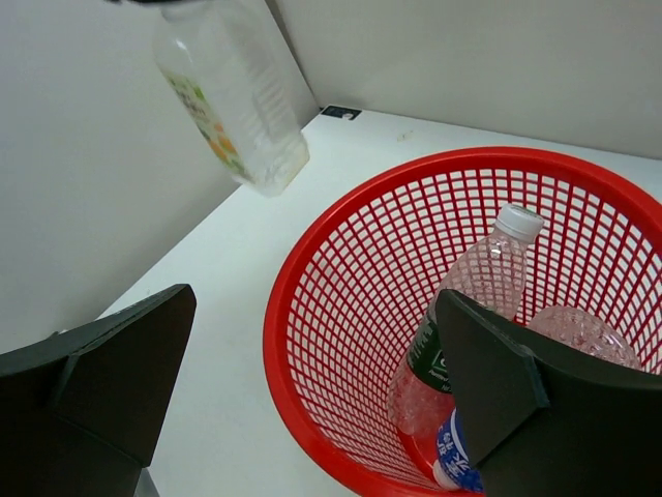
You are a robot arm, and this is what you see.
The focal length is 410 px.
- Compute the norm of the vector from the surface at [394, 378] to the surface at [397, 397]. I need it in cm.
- 1.9 cm
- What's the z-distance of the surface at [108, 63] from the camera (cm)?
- 66.2 cm
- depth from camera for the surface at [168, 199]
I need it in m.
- 0.811 m
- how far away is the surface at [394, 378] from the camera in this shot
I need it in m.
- 0.404 m
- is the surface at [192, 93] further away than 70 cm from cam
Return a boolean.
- false
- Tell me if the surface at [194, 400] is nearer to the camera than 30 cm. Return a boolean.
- false
